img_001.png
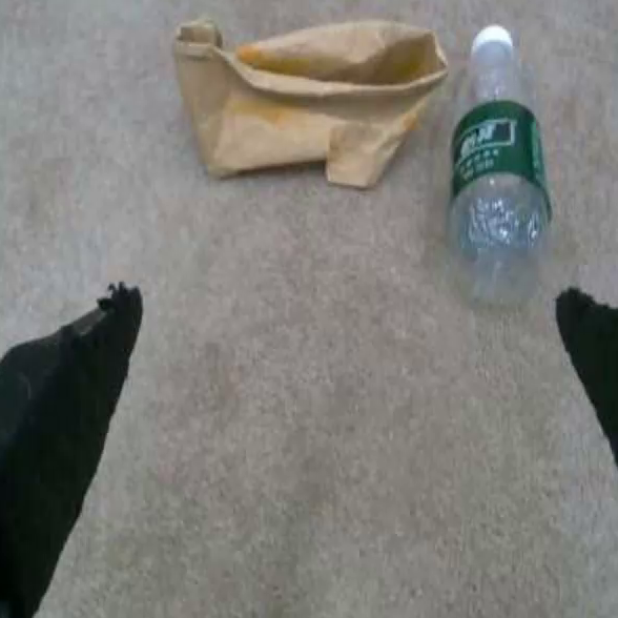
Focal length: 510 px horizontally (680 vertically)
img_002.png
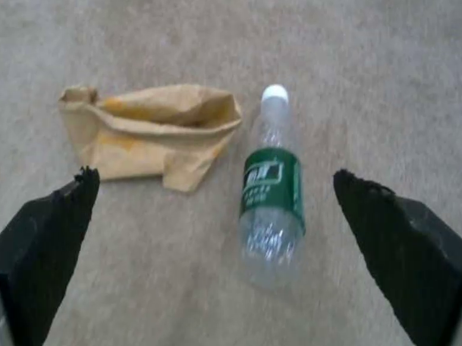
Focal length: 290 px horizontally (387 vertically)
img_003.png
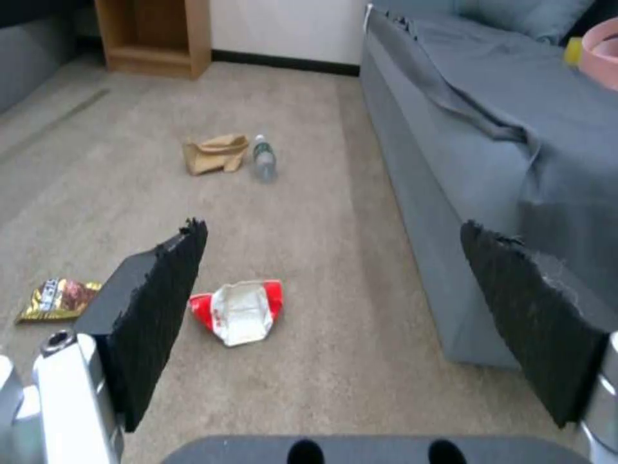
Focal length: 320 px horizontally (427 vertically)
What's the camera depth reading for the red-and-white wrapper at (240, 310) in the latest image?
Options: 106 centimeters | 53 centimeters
53 centimeters
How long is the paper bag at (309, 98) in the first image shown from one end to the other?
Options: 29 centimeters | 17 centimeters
17 centimeters
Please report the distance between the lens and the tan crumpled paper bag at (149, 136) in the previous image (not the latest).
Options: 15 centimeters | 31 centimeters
31 centimeters
